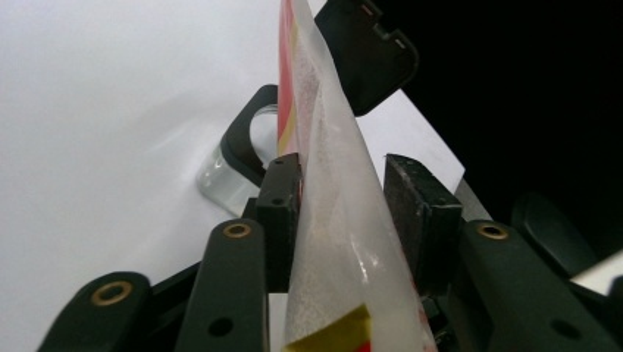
point (434, 200) distance from viewpoint	8 centimetres.
point (520, 203)/point (130, 47) closer to camera	Point (130, 47).
point (275, 18) depth (from camera)	38 centimetres.
distance point (520, 203) to point (130, 47)	45 centimetres.
